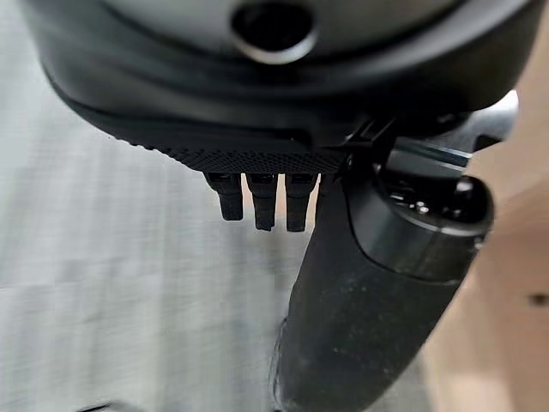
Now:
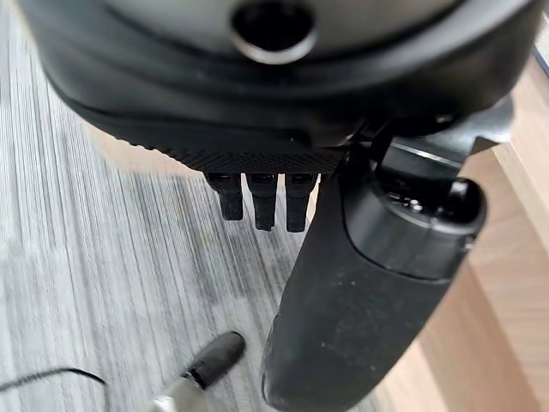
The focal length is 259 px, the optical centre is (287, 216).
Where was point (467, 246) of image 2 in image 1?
on the gripper
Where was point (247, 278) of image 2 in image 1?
hidden
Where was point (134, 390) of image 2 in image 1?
out of view
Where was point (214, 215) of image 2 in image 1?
hidden
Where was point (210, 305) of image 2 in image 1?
hidden
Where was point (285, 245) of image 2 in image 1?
hidden
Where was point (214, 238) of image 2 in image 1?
hidden
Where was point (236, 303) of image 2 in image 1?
hidden
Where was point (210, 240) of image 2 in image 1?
hidden
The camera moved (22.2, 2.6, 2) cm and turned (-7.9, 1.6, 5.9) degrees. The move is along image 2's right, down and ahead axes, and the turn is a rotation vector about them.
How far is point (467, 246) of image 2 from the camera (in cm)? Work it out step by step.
Match in image 1: it moves with the camera, so can't triangulate
Depth by eye ≈ 5.3 cm
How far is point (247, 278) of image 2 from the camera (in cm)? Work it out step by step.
Match in image 1: hidden, so can't triangulate
Depth by eye ≈ 57.2 cm
